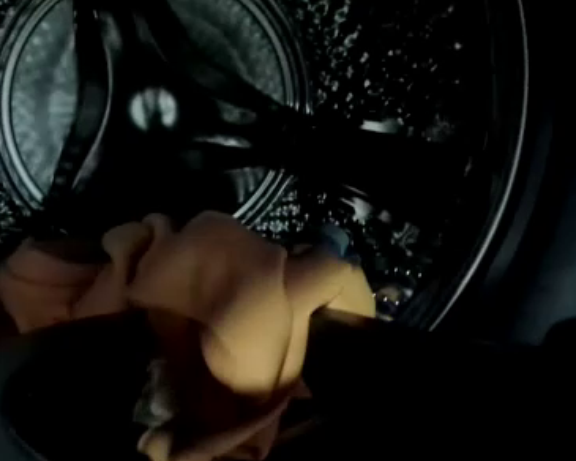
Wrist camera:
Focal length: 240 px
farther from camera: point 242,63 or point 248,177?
Point 248,177.

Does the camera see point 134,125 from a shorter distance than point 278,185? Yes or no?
Yes.

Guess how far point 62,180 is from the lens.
256 millimeters.

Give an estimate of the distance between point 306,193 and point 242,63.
237 millimeters.

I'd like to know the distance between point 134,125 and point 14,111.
194 millimeters.

